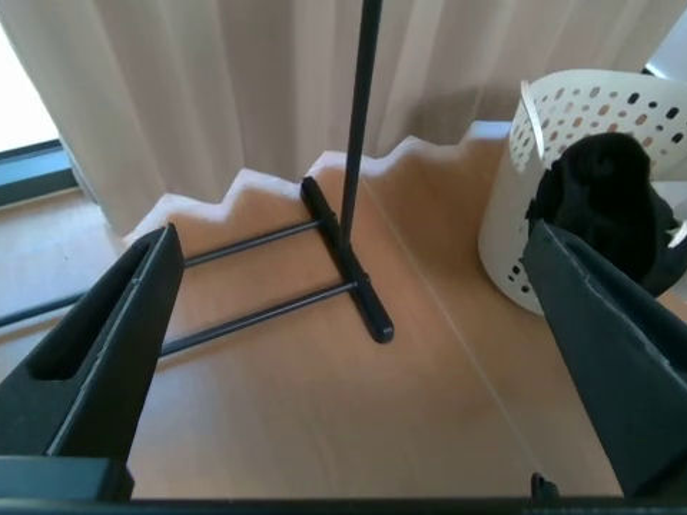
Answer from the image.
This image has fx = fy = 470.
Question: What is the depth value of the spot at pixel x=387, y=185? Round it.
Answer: 110 cm.

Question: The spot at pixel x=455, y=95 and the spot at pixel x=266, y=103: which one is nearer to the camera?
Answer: The spot at pixel x=266, y=103.

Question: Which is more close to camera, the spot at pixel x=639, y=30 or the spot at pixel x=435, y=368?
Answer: The spot at pixel x=435, y=368.

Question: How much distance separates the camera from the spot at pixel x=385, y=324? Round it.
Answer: 86 cm.

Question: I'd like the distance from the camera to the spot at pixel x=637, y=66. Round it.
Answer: 122 cm.

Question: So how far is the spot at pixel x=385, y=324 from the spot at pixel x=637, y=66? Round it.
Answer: 98 cm.

